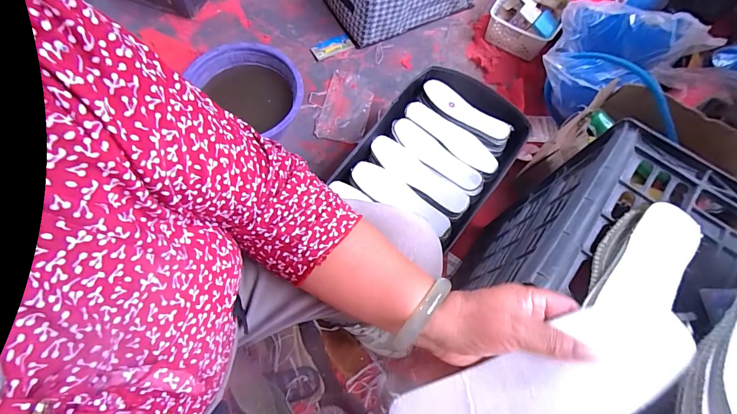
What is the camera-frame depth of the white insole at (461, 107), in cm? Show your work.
Edge pixels: (423, 85), (507, 139)
True size parallel to the image plane ≈ 23.0 cm
Size in the image = √((507 - 423)² + (139 - 85)²) = 100 px
Focal length ≈ 360 px
Distance = focal length · true size / size in the image = 360 · 23.0 / 100 = 82.8 cm
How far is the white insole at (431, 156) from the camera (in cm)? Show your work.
Edge pixels: (393, 124), (478, 189)
True size parallel to the image plane ≈ 23.9 cm
Size in the image = √((478 - 393)² + (189 - 124)²) = 107 px
Distance = focal length · true size / size in the image = 360 · 23.9 / 107 = 80.4 cm
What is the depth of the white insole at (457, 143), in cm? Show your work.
Edge pixels: (409, 105), (496, 170)
True size parallel to the image plane ≈ 24.4 cm
Size in the image = √((496 - 409)² + (170 - 105)²) = 109 px
Distance = focal length · true size / size in the image = 360 · 24.4 / 109 = 80.6 cm
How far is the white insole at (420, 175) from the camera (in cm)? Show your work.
Edge pixels: (372, 141), (465, 210)
True size parallel to the image plane ≈ 24.0 cm
Size in the image = √((465 - 372)² + (210 - 141)²) = 116 px
Distance = focal length · true size / size in the image = 360 · 24.0 / 116 = 74.5 cm
